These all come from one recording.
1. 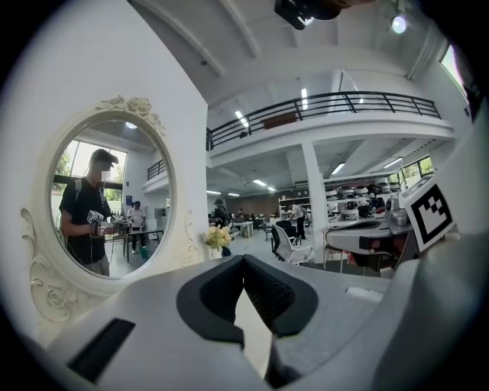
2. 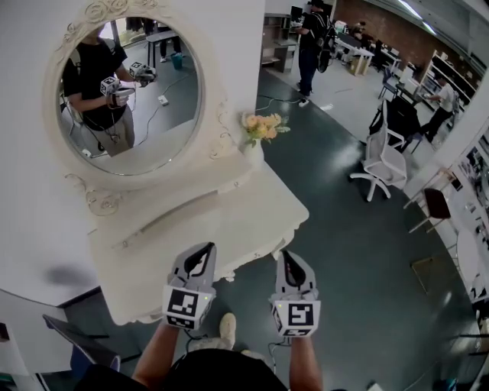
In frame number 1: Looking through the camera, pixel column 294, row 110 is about 233 centimeters away.
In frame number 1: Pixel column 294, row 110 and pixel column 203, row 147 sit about 285 centimeters from each other.
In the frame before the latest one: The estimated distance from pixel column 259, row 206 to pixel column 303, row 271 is 536 centimeters.
